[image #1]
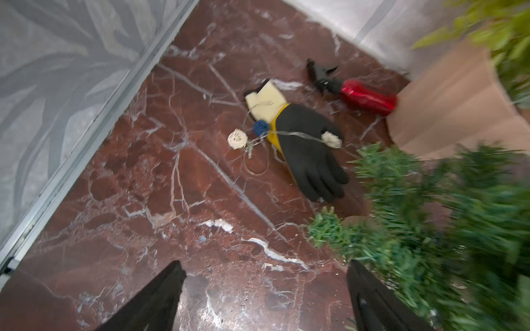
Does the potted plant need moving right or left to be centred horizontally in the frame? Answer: Left
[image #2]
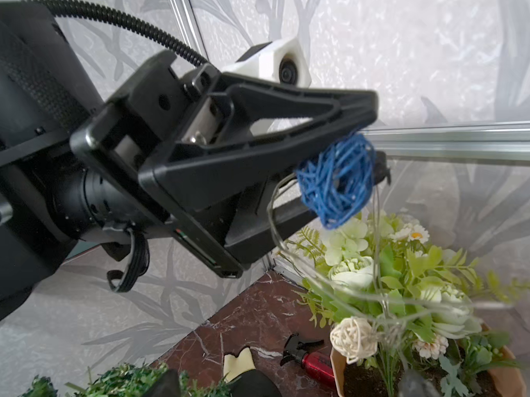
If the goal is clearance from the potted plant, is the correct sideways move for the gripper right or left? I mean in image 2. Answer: Left
